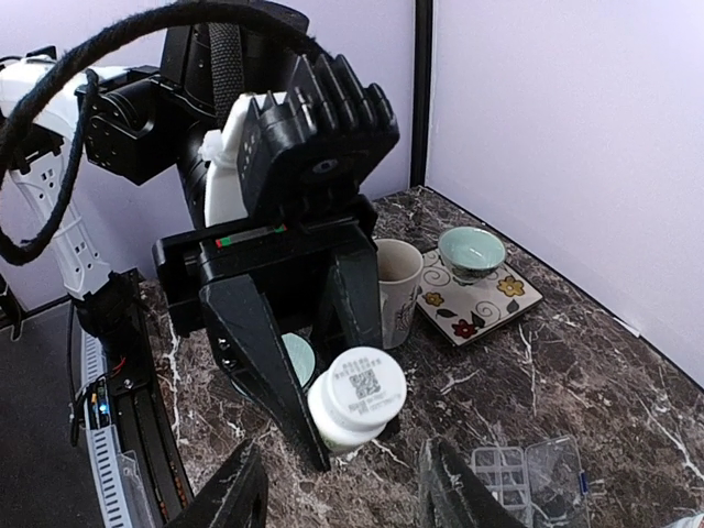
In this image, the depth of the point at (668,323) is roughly 48cm.
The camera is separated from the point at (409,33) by 74cm.
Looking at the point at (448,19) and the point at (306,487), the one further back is the point at (448,19).
